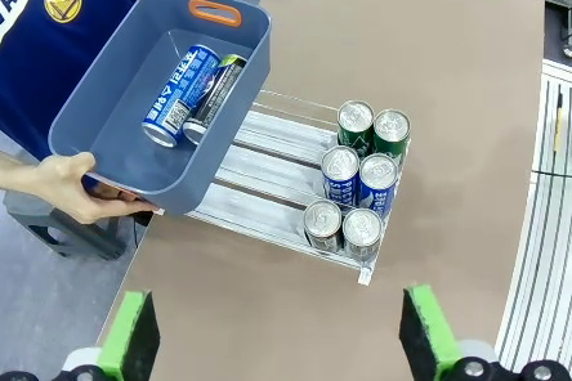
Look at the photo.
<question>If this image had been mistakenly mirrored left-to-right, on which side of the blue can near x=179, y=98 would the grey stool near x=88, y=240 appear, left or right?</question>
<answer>Right</answer>
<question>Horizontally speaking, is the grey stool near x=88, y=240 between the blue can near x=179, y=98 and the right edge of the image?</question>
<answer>No</answer>
